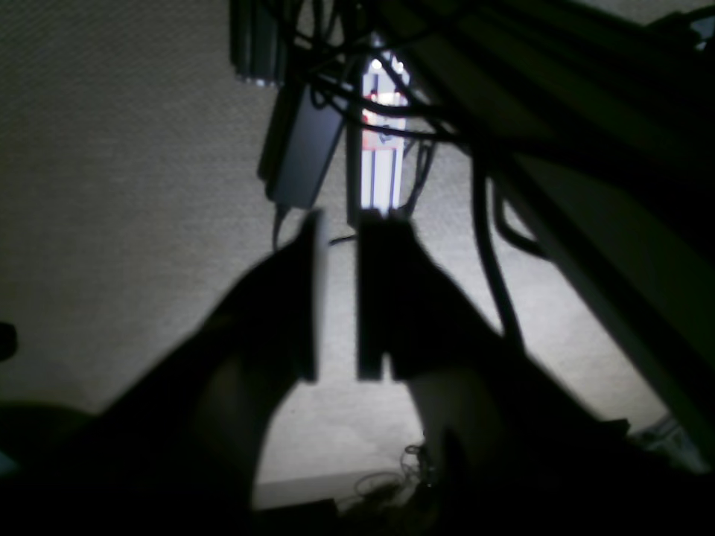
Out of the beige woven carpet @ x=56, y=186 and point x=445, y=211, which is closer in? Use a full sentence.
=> Of the two, the beige woven carpet @ x=56, y=186 and point x=445, y=211, the one nearest the camera is the beige woven carpet @ x=56, y=186.
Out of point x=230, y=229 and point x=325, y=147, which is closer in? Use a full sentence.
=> Of the two, point x=230, y=229 and point x=325, y=147, the one nearest the camera is point x=325, y=147.
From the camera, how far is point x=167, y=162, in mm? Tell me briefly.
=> Point x=167, y=162 sits 653 mm from the camera.
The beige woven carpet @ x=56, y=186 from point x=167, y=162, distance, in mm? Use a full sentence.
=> The segment joining the beige woven carpet @ x=56, y=186 and point x=167, y=162 has a length of 186 mm.
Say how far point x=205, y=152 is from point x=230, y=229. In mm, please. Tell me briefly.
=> Point x=205, y=152 and point x=230, y=229 are 149 mm apart.
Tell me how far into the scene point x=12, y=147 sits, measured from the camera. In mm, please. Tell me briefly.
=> The range from the camera to point x=12, y=147 is 604 mm.
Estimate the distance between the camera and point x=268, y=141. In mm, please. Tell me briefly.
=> From the lens, point x=268, y=141 is about 654 mm away.
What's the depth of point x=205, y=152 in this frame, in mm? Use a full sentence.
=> From the viewpoint of this photo, point x=205, y=152 is 651 mm away.
